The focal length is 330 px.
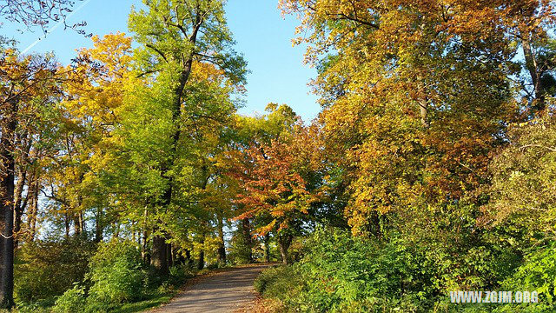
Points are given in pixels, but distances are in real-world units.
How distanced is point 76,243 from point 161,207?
556 cm

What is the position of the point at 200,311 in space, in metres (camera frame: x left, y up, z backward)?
(2.45, -4.89, -10.55)

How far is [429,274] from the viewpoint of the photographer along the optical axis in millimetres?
8086

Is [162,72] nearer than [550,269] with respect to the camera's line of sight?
No

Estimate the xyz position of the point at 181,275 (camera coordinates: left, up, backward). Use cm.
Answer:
(516, -632, -1783)

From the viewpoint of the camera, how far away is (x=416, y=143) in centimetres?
1120

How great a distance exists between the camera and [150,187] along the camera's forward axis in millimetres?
14641

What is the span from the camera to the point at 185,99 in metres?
17.0

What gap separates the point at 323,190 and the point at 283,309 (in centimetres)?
706

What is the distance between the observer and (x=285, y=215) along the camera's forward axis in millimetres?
15156

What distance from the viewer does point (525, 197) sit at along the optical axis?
646 centimetres

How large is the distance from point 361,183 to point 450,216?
137 inches

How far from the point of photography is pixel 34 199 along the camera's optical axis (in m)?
24.0

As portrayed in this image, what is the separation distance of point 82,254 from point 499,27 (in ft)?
62.1

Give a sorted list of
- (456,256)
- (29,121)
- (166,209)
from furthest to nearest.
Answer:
1. (166,209)
2. (456,256)
3. (29,121)

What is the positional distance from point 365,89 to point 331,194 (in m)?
7.01

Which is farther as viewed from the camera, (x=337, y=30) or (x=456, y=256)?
(x=337, y=30)

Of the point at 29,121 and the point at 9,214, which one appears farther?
the point at 9,214

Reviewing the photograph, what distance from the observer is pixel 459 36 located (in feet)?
34.8

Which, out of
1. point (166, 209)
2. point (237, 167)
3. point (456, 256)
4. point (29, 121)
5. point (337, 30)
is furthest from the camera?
point (237, 167)

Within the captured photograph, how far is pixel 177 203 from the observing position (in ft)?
51.4

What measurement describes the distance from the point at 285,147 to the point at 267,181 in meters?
2.45

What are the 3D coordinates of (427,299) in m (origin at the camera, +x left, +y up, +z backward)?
(-3.46, -3.30, -7.72)
